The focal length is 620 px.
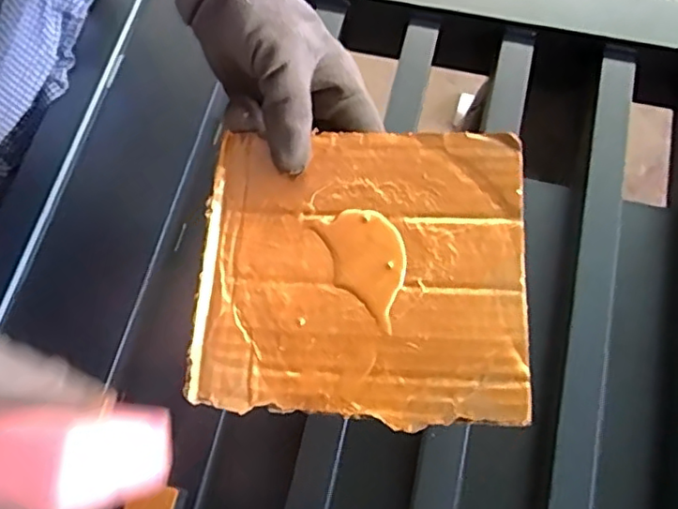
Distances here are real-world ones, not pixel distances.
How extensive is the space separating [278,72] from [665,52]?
0.37 meters

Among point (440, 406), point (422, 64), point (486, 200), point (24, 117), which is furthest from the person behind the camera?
point (422, 64)

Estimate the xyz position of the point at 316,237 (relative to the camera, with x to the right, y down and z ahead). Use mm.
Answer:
(-12, -9, 322)

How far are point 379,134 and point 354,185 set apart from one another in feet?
0.10

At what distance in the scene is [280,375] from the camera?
29.7cm

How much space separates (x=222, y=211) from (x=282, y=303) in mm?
63

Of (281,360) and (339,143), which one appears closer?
(281,360)

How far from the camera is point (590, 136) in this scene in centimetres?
49.9

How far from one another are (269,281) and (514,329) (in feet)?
0.40

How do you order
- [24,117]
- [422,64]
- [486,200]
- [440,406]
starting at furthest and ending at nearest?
[422,64] → [24,117] → [486,200] → [440,406]

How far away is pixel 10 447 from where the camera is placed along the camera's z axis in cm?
22.6

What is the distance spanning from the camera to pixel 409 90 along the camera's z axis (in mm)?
554

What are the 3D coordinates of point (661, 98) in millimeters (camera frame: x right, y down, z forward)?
(280, -135, 556)

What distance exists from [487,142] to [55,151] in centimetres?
33.6

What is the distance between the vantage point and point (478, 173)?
1.077ft

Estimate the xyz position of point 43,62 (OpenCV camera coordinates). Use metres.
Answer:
(-0.222, -0.144, 0.463)

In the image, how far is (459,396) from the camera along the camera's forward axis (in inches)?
11.32

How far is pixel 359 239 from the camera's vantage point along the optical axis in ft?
1.05

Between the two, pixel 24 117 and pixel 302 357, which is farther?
pixel 24 117

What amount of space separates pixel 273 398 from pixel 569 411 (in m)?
0.23

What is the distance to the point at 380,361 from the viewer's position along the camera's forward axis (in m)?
0.30

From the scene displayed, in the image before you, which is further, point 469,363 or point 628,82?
point 628,82

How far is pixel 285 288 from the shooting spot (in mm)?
313
